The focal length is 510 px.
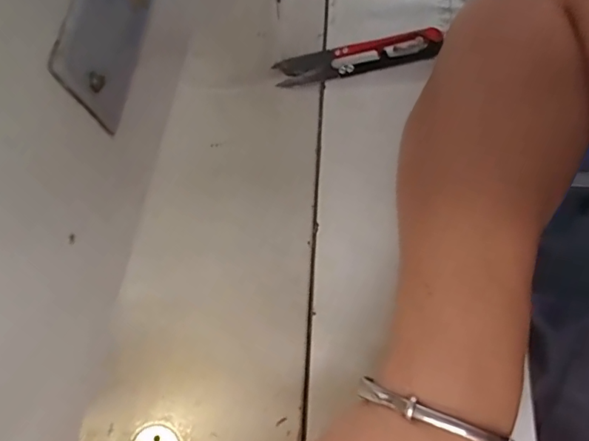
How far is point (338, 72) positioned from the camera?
32.2 centimetres

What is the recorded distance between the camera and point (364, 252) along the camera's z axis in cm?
28.5

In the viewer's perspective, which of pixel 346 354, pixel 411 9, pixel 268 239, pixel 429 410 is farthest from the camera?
pixel 411 9

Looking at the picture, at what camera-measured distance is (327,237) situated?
0.949 ft

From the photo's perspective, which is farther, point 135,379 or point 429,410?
point 135,379

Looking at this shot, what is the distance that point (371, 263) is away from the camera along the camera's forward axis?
0.282 m

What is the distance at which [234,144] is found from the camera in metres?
0.314

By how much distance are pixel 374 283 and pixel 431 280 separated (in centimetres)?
6.2

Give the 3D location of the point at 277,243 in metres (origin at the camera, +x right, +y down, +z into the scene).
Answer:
(-0.010, 0.013, 0.291)

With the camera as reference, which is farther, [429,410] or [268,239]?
[268,239]

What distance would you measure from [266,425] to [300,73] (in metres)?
0.209

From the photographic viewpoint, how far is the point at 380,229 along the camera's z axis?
287mm

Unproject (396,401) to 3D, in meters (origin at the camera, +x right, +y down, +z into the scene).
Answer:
(0.040, 0.070, 0.197)

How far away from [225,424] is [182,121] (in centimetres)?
17.3

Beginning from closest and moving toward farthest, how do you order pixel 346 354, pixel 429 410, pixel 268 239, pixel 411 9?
pixel 429 410 < pixel 346 354 < pixel 268 239 < pixel 411 9

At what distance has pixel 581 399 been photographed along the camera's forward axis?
39.4 centimetres

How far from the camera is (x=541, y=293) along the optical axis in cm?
51.7

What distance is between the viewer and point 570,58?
0.733 feet

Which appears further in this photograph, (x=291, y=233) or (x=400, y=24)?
(x=400, y=24)

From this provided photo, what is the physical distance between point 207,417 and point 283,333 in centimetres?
5.7

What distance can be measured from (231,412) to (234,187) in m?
0.126

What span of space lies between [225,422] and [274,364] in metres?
0.037

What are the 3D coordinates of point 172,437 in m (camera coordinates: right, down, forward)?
(-0.061, 0.108, 0.253)
